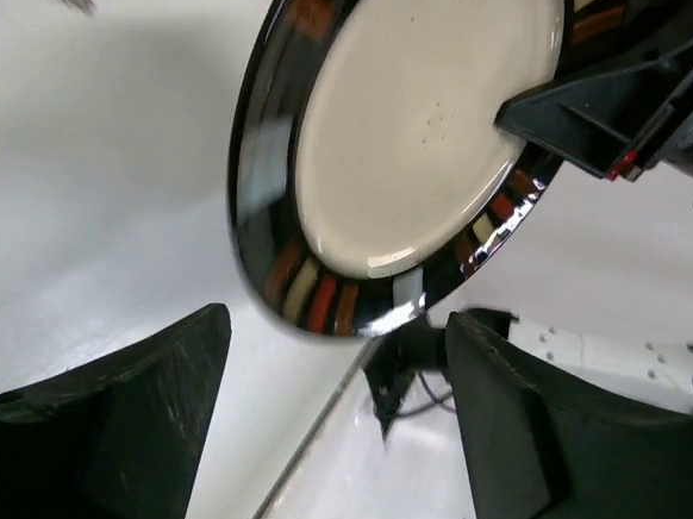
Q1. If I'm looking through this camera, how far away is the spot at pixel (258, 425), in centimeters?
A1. Maybe 38.7 centimeters.

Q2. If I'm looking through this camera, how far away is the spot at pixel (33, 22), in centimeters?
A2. Maybe 24.8 centimeters.

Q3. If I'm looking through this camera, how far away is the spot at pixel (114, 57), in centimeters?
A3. Maybe 28.9 centimeters.

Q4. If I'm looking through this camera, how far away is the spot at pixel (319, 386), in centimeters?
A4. Maybe 47.2 centimeters.

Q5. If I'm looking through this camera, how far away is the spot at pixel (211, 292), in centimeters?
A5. Maybe 35.0 centimeters.

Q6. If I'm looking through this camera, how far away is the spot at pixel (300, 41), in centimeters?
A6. Maybe 13.8 centimeters.

